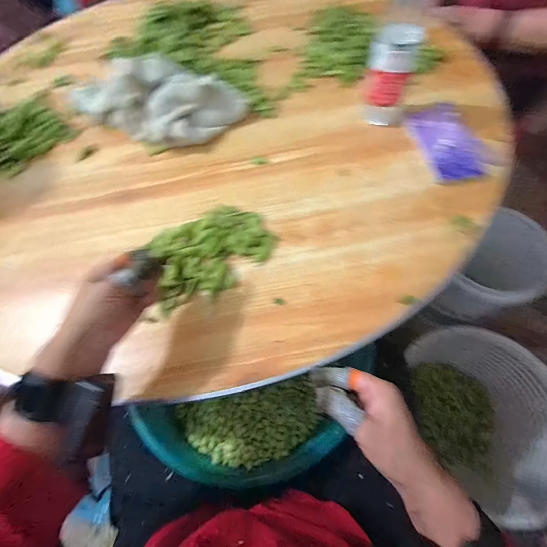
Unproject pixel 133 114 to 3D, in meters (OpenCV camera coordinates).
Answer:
(-0.259, -0.295, 0.538)

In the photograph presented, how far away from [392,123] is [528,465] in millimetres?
943

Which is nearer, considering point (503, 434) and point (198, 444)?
point (198, 444)

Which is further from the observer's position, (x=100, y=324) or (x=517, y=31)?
(x=517, y=31)

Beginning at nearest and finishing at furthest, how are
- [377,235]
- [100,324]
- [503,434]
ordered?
[100,324] → [377,235] → [503,434]

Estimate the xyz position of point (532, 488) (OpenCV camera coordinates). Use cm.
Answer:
(66.7, 55.4, 74.6)

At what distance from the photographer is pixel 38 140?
0.574 m

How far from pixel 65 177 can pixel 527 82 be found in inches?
58.29

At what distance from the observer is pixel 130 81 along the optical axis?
520 millimetres

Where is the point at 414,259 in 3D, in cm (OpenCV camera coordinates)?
(19.1, -2.0, 39.4)

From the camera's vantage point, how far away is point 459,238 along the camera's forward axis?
39.9 cm

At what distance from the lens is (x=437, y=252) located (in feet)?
1.281

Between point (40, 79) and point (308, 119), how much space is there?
722 millimetres

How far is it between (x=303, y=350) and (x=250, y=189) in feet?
0.885

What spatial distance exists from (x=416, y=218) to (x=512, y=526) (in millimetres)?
789

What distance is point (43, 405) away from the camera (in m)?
0.246

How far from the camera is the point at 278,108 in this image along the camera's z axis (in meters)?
0.564

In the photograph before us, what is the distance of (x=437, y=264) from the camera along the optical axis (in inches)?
15.07

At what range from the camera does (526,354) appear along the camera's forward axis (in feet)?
2.726

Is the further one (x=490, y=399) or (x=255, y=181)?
(x=490, y=399)

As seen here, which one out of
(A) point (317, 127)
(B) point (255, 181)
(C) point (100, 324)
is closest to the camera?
(C) point (100, 324)

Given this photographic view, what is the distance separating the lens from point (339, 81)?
58.0 centimetres

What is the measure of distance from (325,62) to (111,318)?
64.8 cm
